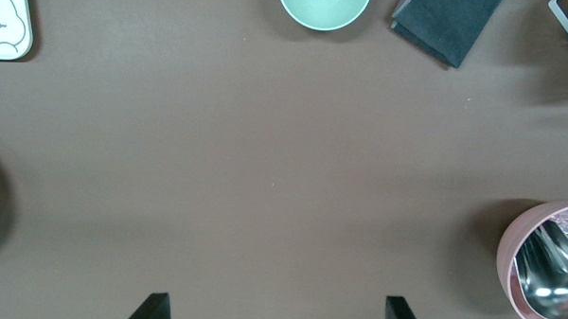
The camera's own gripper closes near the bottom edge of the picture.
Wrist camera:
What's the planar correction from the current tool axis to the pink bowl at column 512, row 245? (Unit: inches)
Move 11.7 inches right and 3.2 inches down.
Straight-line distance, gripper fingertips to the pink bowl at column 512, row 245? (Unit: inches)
Around 17.6 inches, I'd say.
